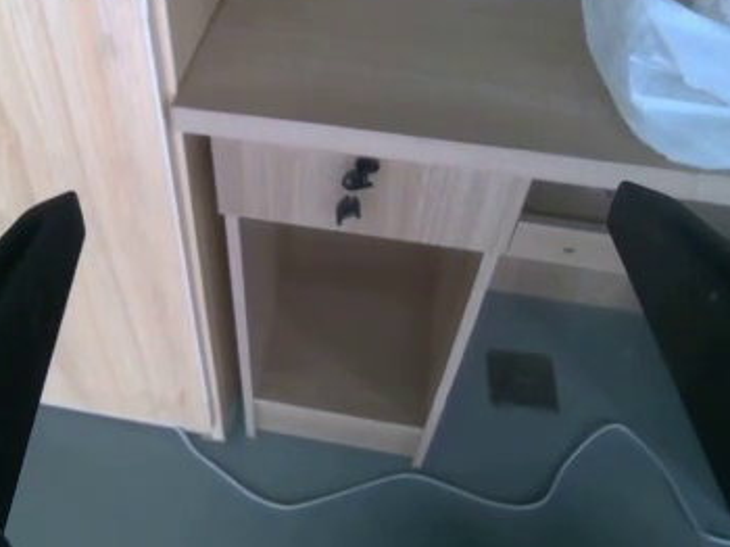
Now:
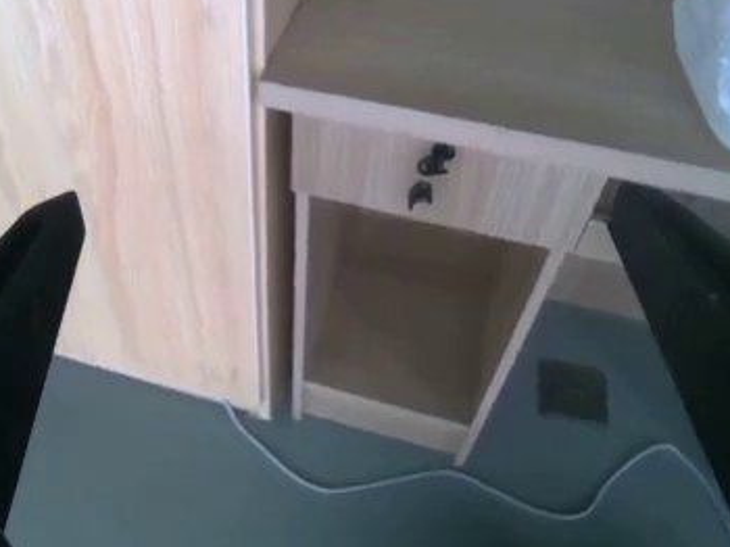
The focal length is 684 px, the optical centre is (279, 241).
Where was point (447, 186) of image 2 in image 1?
[374, 199]
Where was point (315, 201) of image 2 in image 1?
[245, 222]
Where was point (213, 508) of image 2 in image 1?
[173, 538]
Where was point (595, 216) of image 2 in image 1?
[525, 218]
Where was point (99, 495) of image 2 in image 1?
[52, 539]
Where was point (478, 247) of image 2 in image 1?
[419, 246]
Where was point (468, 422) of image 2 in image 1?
[422, 424]
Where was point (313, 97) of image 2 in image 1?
[230, 119]
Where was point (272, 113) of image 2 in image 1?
[189, 138]
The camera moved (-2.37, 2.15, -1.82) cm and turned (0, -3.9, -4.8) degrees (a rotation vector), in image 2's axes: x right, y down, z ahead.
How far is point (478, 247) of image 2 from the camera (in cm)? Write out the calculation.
In image 1: (419, 246)
Lens distortion: small
With the camera's turn undone = (419, 246) rotated by (0, 3.9, 4.8) degrees = (467, 260)
Shift in y = 260 − 247 = 13 px
Pixels from centre = 260 − 241 = 19 px
Depth = (focal length × move down − pixels from centre × move ahead) ÷ shift = (684 × 2.15 − 19 × (-1.82)) ÷ 13 = (1470.6 − (-34.58)) ÷ 13 = 1505.18 ÷ 13 = 115.8 cm
